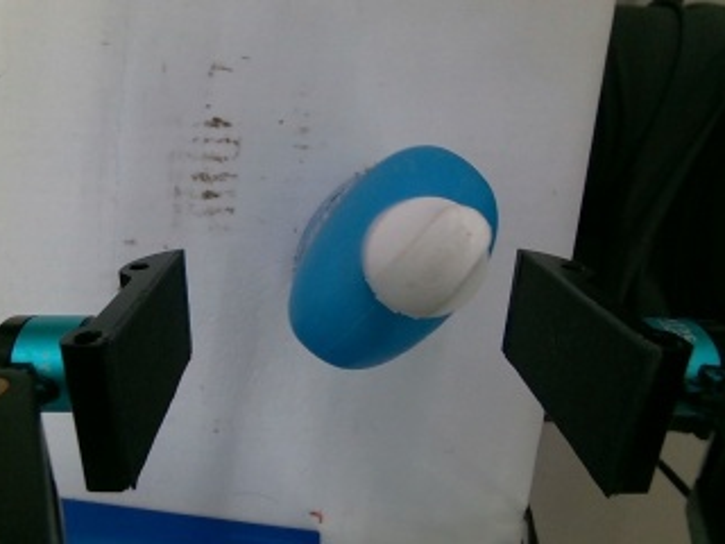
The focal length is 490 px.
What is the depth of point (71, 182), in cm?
31.5
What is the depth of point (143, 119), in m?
0.31
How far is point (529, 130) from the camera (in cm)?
31.1
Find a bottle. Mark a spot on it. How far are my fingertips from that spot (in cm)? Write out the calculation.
Where the fingertips would meet: pixel (350, 300), depth ≈ 11.2 cm
Bottle: pixel (393, 273), depth ≈ 12.7 cm
Forward = object depth - fingertip depth = 12.7 - 11.2 = 1.5 cm
Right of the fingertips ≈ 1.2 cm
Down from the fingertips ≈ -0.6 cm
Distance = sqrt(forward^2 + right^2 + down^2) = sqrt(1.5^2 + 1.2^2 + (-0.6)^2) = 2.0 cm
